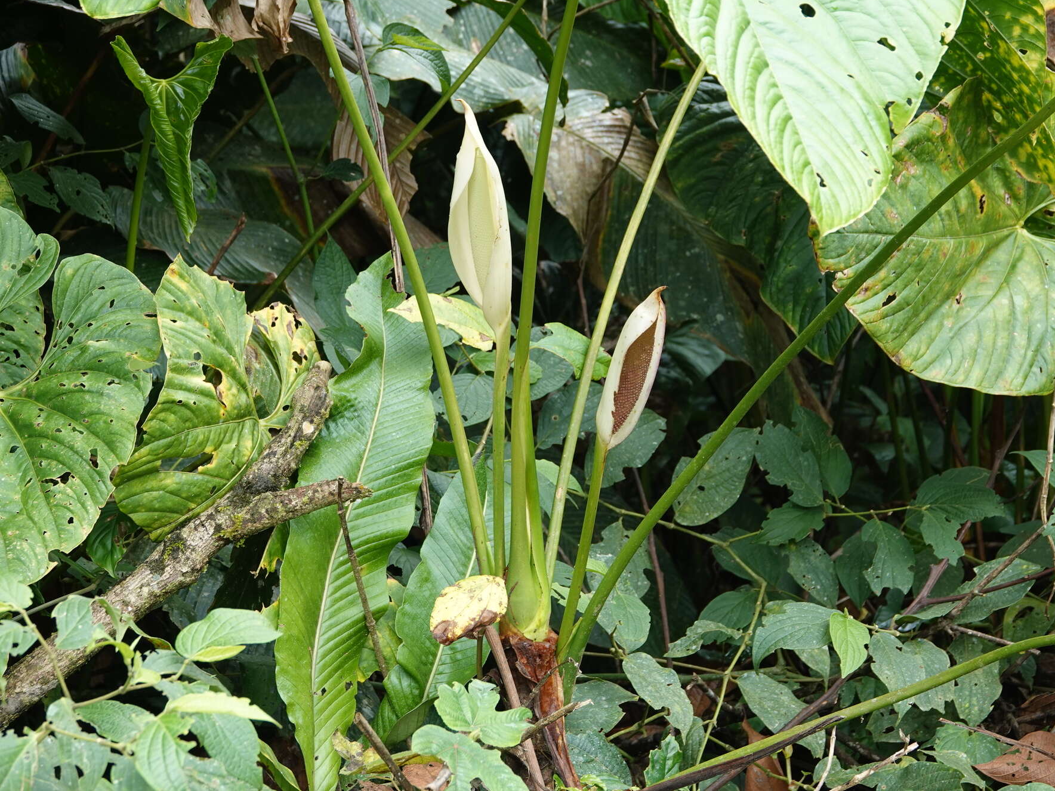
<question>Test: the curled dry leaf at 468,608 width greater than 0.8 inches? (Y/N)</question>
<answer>Y.</answer>
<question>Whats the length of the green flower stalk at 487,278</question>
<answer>My estimate is 16.0 inches.</answer>
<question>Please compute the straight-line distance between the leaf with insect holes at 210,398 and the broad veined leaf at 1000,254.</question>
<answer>Just about 35.3 inches.</answer>
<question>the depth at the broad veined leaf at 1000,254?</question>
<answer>58.0 inches from the camera.</answer>
